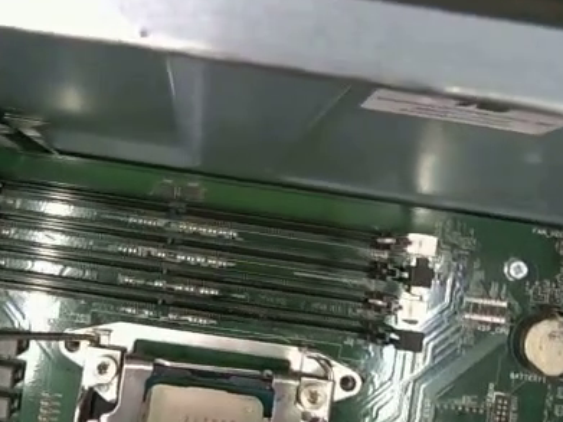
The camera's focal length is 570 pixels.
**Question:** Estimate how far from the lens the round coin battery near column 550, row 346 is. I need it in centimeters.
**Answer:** 20.3

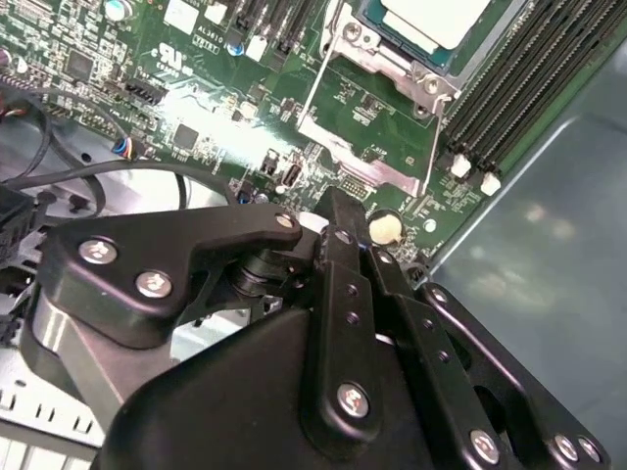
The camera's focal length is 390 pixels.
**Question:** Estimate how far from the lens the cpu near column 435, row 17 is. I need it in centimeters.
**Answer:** 17.2

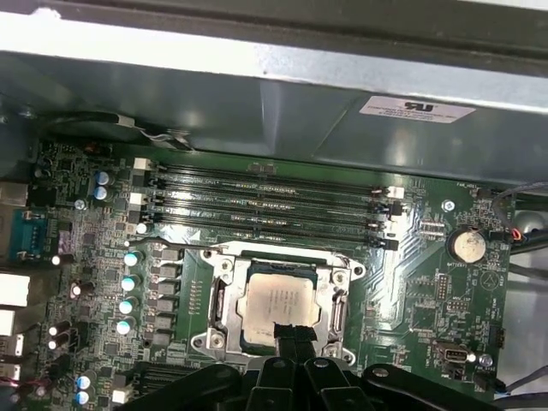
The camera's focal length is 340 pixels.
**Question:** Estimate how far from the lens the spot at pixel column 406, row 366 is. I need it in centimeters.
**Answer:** 21.6

